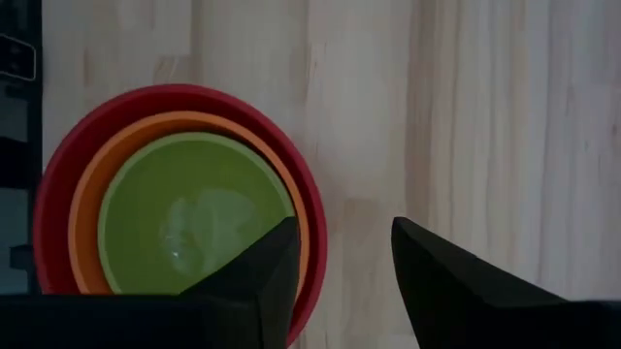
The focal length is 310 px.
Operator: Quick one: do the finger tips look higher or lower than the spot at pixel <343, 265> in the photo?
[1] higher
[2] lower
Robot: [1] higher
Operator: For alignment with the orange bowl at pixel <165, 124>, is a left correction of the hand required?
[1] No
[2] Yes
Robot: [2] Yes
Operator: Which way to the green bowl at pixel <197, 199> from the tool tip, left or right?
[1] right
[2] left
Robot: [2] left
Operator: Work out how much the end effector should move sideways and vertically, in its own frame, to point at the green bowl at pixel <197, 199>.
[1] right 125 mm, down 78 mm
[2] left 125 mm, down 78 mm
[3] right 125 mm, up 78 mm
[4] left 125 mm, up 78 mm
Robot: [2] left 125 mm, down 78 mm
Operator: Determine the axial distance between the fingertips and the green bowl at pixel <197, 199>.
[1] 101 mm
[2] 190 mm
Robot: [2] 190 mm
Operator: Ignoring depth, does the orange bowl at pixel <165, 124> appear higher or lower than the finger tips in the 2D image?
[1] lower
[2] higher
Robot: [2] higher
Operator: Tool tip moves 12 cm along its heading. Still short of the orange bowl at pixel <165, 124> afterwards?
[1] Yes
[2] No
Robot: [1] Yes
